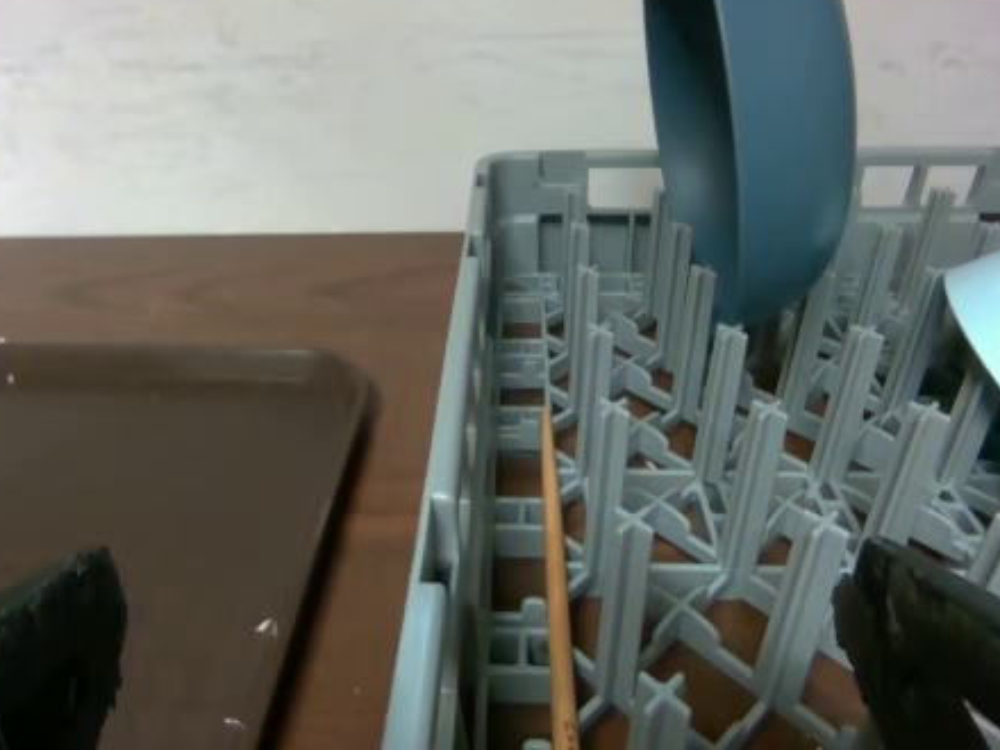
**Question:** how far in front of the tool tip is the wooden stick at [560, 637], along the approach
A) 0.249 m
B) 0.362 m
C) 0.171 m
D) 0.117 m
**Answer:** D

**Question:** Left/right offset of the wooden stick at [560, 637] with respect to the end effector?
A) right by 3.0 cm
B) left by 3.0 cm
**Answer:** A

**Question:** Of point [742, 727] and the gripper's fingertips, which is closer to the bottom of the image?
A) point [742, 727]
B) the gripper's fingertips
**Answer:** A

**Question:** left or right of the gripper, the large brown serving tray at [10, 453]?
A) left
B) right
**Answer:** A

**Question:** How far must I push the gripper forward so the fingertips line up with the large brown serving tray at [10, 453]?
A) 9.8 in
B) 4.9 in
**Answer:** A

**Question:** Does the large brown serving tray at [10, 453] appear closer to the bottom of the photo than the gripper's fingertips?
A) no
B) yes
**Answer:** A

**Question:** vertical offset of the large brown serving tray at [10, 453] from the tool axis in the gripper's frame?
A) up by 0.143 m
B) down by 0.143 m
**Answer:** B

